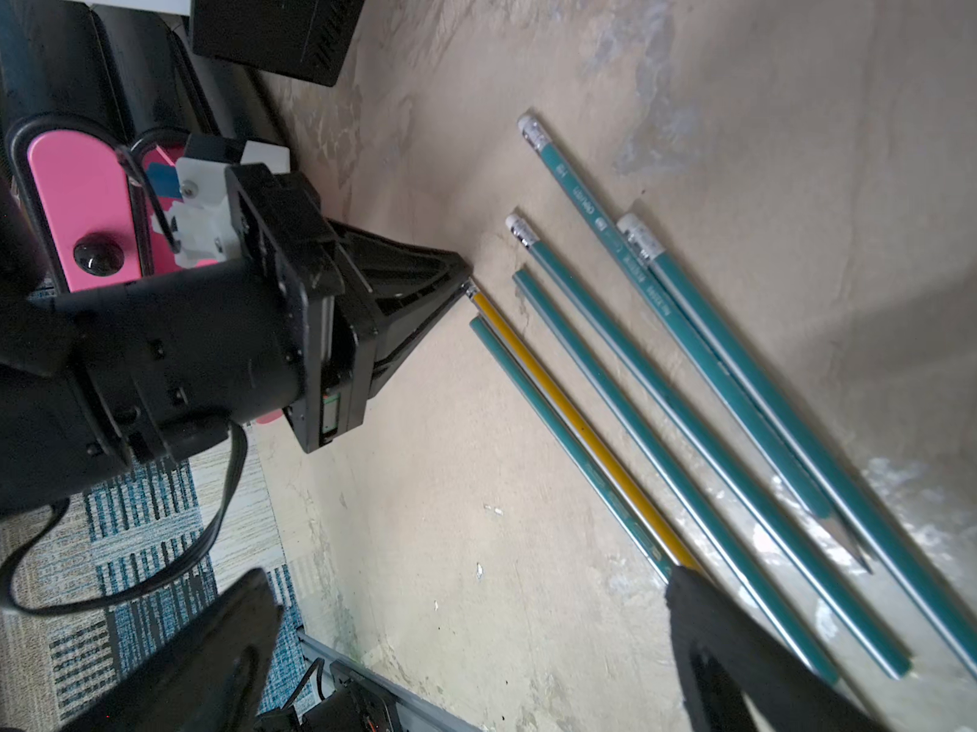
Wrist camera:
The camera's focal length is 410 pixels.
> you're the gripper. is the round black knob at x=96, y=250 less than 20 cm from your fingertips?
No.
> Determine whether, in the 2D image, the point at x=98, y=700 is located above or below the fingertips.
Below.
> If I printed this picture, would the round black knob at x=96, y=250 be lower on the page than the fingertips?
No.
